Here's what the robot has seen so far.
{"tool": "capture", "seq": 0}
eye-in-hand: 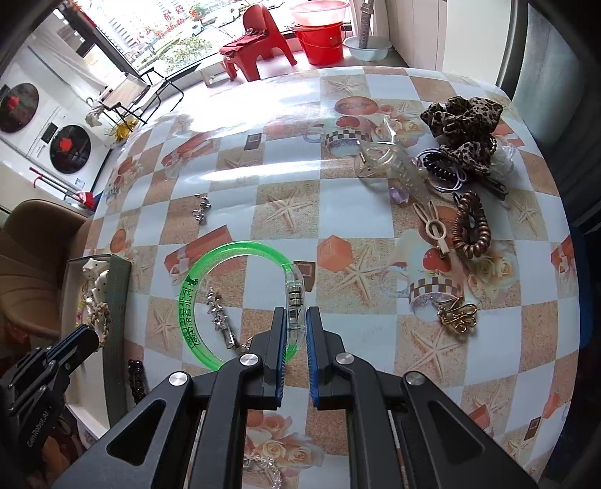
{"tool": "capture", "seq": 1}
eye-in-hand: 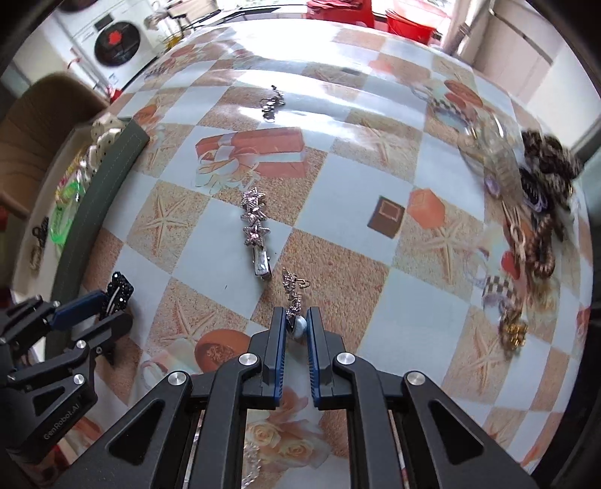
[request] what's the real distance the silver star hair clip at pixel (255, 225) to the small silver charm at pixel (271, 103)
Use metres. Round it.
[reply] 0.12 meters
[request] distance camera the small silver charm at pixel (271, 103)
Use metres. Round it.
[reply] 0.18 meters
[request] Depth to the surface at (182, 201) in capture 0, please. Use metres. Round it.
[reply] 0.26 meters
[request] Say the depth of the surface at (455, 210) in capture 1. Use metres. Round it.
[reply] 0.14 meters
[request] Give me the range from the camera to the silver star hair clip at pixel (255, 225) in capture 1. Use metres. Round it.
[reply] 0.14 meters
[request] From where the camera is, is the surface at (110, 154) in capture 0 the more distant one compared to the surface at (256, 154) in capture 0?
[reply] Yes
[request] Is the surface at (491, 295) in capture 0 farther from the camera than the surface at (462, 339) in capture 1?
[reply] Yes
